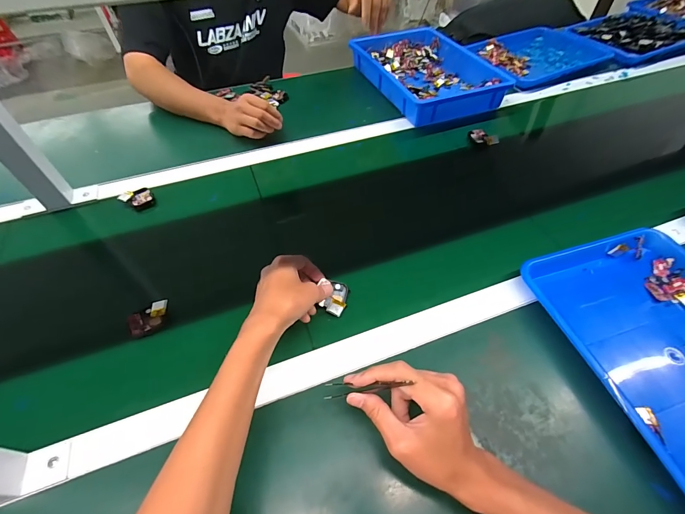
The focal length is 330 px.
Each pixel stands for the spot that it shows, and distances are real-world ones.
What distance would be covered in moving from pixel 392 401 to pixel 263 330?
0.480 ft

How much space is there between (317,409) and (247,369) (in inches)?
4.24

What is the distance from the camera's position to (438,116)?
70.9 cm

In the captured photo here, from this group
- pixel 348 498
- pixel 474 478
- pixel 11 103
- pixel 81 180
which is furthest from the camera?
pixel 11 103

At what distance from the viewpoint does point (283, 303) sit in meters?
0.349

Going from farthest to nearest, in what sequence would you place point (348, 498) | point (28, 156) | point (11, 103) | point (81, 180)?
point (11, 103)
point (81, 180)
point (28, 156)
point (348, 498)

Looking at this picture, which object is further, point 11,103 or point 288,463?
point 11,103

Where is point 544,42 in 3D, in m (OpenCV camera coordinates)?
(0.582, -0.616, 0.963)

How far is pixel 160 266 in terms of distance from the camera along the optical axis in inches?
29.69

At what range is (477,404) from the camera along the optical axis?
376 mm

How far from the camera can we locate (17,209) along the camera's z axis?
0.574m

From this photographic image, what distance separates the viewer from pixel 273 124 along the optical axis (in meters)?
0.661

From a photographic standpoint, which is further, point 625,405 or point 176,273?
point 176,273

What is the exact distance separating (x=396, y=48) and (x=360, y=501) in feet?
3.178

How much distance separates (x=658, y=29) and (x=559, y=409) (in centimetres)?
114.7

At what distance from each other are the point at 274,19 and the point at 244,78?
172 millimetres

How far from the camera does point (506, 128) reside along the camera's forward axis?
202.2 cm

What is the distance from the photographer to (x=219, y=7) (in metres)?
0.782

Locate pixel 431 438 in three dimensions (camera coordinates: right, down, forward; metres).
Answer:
(0.076, 0.155, 0.285)

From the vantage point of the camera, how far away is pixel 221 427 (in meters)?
0.267

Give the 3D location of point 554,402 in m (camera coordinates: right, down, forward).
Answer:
(0.241, 0.165, 0.380)

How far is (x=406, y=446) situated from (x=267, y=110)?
60.6 cm
